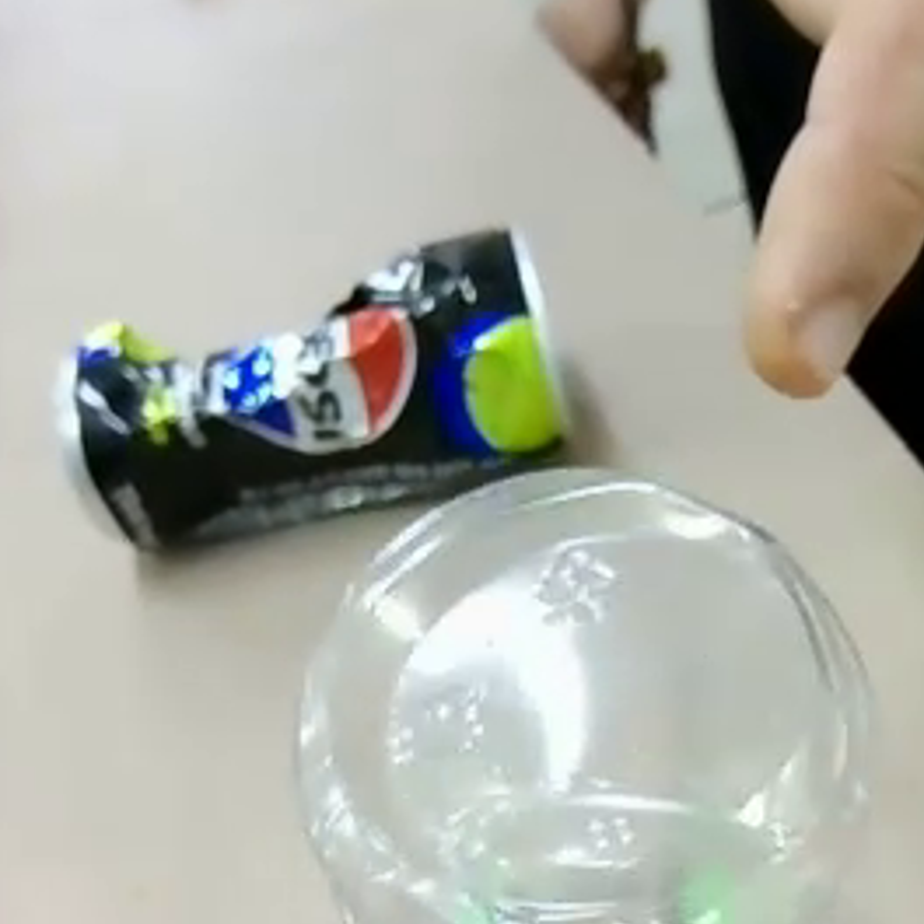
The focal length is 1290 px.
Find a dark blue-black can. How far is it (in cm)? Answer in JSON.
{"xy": [316, 390], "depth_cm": 26.5}
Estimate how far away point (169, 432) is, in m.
0.267
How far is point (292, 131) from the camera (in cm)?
44.8
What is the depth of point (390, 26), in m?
0.505
